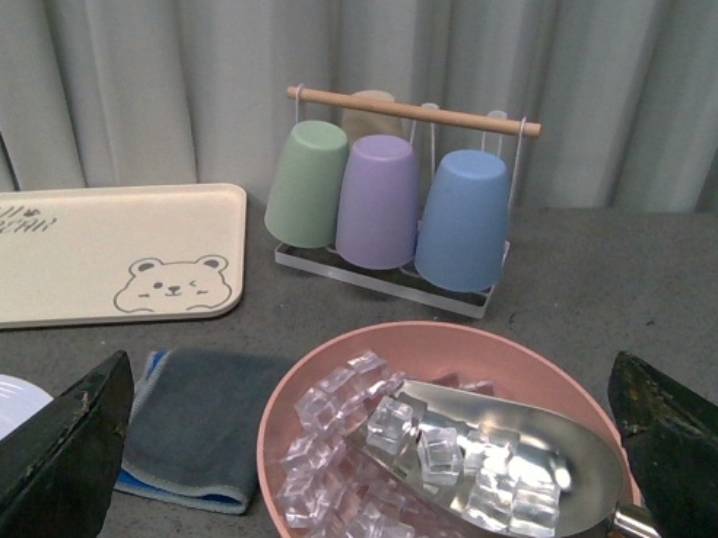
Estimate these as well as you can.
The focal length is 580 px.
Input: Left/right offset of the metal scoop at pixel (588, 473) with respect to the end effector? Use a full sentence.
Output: The side offset from the fingertips to the metal scoop at pixel (588, 473) works out to 13.3 centimetres to the right.
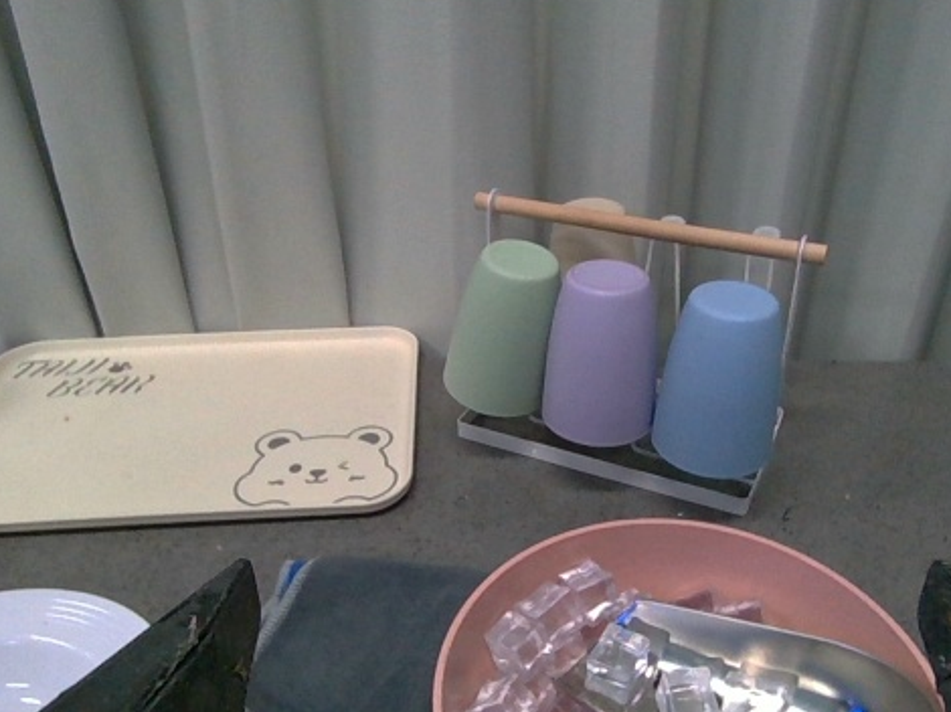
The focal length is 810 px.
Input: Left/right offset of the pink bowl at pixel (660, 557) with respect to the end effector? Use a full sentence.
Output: The side offset from the fingertips to the pink bowl at pixel (660, 557) works out to 6.7 centimetres to the right.
